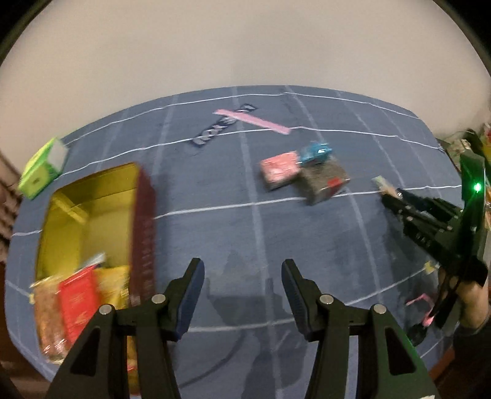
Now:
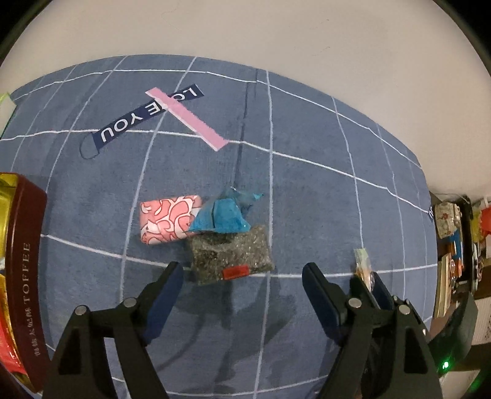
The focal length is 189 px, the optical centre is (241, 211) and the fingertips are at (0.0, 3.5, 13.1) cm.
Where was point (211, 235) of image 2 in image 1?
[312, 167]
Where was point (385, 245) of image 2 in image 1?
[413, 171]
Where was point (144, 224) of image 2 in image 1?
[268, 171]
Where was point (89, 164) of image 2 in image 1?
[196, 158]
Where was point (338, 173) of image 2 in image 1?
[361, 134]
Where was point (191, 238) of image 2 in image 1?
[302, 170]
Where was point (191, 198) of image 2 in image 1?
[292, 152]
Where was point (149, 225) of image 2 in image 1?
[273, 170]
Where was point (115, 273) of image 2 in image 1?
[247, 218]
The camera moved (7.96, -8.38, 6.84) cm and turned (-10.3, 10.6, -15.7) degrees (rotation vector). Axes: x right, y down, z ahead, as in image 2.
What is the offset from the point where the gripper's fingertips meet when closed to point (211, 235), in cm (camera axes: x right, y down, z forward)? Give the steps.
In image 1: (312, 167)
Lens distortion: small
Without the rotation = (312, 167) rotated by (10.3, -10.6, 15.7) degrees = (291, 150)
Parallax in y = 150 − 235 = -85 px
Pixels from centre = 150 − 211 = -61 px
Depth = (focal length × move down − pixels from centre × move ahead) / parallax = (189 × (-8.38) − (-61) × 6.84) / (-85) = (-1583.82 − (-417.24)) / (-85) = -1166.58 / (-85) = 13.7 cm
Right of the camera = (x − centre x) × depth / focal length = (211 − 241) × 13.7 / 189 = -2.2 cm
Down from the camera = (y − centre y) × depth / focal length = (235 − 211) × 13.7 / 189 = 1.7 cm
Offset = (right, down, depth) − fingertips = (-2.2, 1.7, 13.7) − (0.0, 3.5, 13.1) = (-2.2, -1.8, 0.6) cm
Between the fingers? maybe
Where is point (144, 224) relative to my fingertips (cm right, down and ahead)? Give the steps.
In image 1: (268, 171)
Lens distortion: too large to triangulate
Depth by eye ≈ 12.5 cm
Right of the camera ≈ -7.1 cm
Down from the camera ≈ 0.9 cm
Offset = (right, down, depth) − fingertips = (-7.1, 0.9, 12.5) − (0.0, 3.5, 13.1) = (-7.1, -2.6, -0.6) cm
Between the fingers? no
